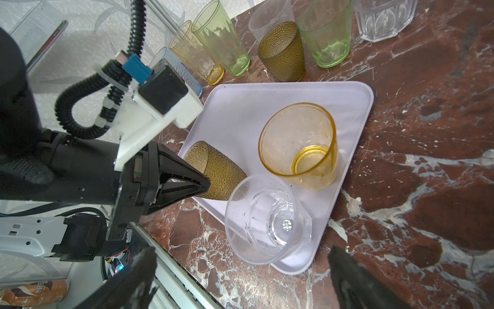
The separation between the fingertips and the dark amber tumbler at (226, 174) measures 166 millimetres.
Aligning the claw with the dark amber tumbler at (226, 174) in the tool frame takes 23 millimetres left and 50 millimetres down.
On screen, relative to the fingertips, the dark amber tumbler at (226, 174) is higher.
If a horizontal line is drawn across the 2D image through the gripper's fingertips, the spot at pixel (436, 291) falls below it.
